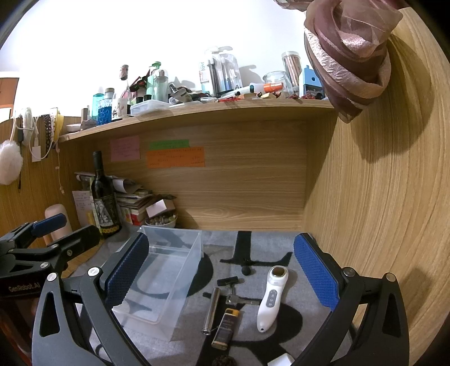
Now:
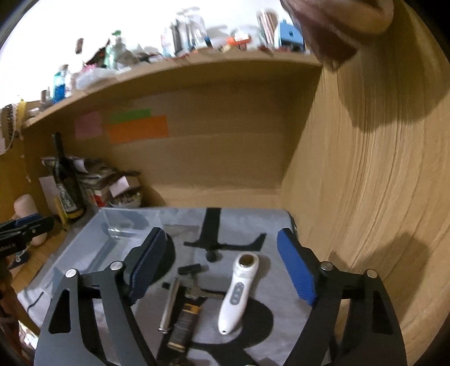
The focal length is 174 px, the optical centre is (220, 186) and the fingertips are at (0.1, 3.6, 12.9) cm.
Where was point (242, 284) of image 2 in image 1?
[276, 291]
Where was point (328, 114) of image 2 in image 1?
[343, 149]
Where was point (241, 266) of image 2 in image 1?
[274, 276]
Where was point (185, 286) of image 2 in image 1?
[225, 295]
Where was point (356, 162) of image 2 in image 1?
[365, 186]
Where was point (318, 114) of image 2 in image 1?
[336, 148]
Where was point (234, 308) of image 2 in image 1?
[270, 310]
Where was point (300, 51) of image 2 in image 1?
[322, 97]
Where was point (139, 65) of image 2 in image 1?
[193, 103]
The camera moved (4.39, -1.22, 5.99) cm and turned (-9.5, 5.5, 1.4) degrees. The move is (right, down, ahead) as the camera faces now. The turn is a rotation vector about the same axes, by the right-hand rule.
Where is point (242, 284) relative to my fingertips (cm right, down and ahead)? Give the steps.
Same point in image 1: (276, 291)
Lens distortion: too large to triangulate
Depth ≈ 24.1 cm
Right of the camera ≈ 3.5 cm
Down from the camera ≈ 15.5 cm
From the fingertips = (right, down, depth) - fingertips = (3.5, 15.5, 24.1) - (0.1, 3.6, 12.9) = (3.4, 11.9, 11.2) cm
Would closing now pinch that exact spot? no
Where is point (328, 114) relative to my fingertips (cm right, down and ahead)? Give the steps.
Same point in image 1: (343, 149)
Lens distortion: too large to triangulate
Depth ≈ 20.1 cm
Right of the camera ≈ 15.7 cm
Down from the camera ≈ -10.5 cm
From the fingertips = (right, down, depth) - fingertips = (15.7, -10.5, 20.1) - (0.1, 3.6, 12.9) = (15.6, -14.1, 7.2) cm
Would closing now pinch that exact spot? no
